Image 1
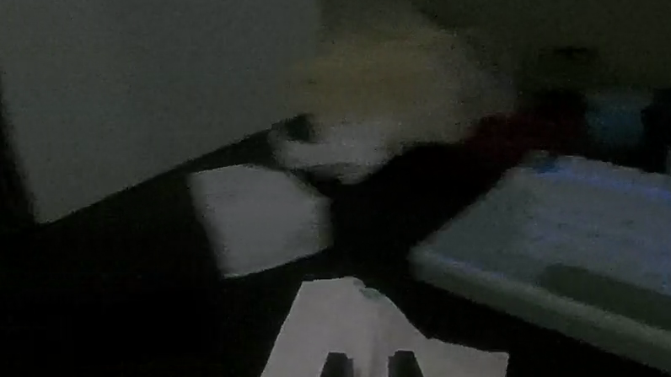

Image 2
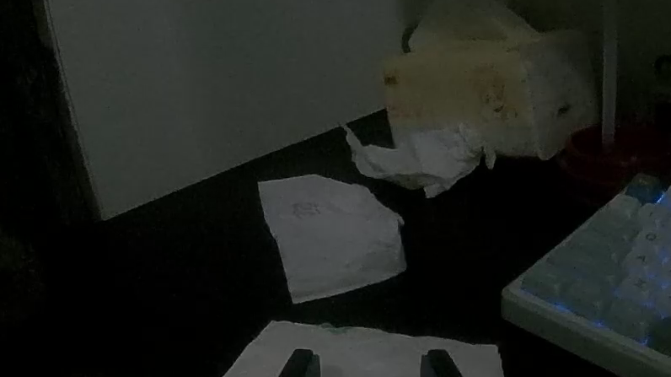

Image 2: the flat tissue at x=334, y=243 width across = 7.2 centimetres
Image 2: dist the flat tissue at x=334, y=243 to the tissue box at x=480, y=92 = 15.9 centimetres
